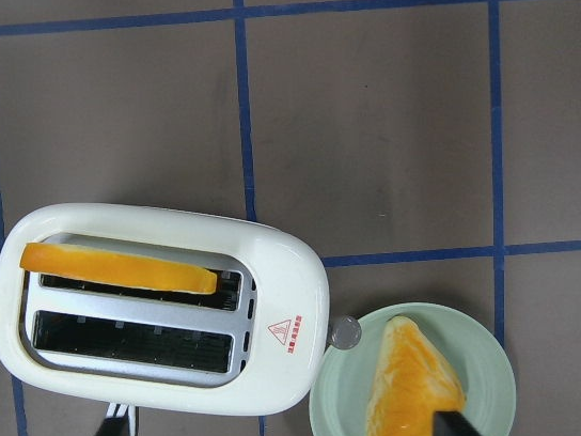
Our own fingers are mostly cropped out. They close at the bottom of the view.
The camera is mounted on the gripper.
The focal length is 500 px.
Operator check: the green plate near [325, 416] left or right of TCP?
For the green plate near [325, 416], it's right.
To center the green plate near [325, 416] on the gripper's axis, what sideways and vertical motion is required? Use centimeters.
The gripper should go 7.0 centimeters to the right and 14.7 centimeters down.
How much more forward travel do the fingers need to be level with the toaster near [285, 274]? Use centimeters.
Roughly 16.4 centimeters ahead of the tips.
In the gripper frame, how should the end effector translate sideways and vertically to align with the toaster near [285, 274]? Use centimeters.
Aligning the claw with the toaster near [285, 274] in the gripper's own frame takes 1.6 centimeters to the right and 2.1 centimeters up.
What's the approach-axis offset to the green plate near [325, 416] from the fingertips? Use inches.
Close to 12.5 inches.
